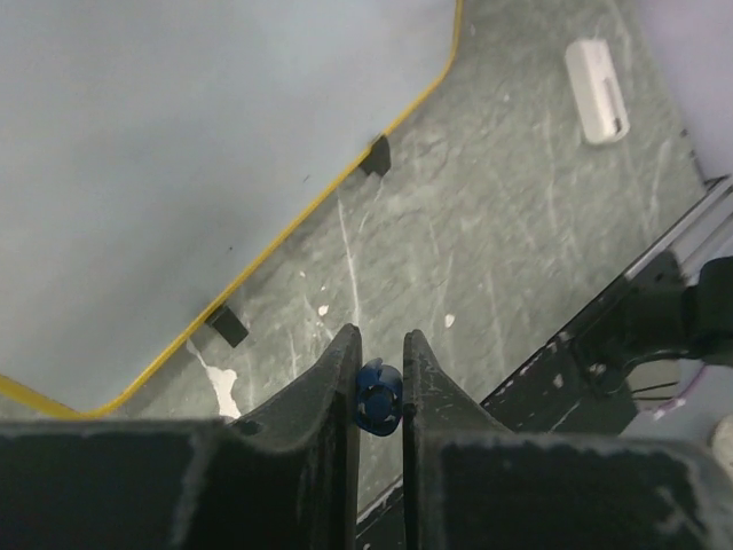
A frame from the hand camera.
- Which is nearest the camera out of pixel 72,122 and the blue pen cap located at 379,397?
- Pretty sure it's the blue pen cap located at 379,397.
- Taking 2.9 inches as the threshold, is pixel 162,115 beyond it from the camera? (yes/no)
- yes
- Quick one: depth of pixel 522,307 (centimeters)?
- Its depth is about 42.8 centimeters.
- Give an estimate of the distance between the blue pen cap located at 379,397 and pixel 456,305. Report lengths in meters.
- 0.288 meters or so.
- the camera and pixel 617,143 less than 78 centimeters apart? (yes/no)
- yes
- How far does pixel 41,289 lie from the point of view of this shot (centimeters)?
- Its depth is about 17.7 centimeters.
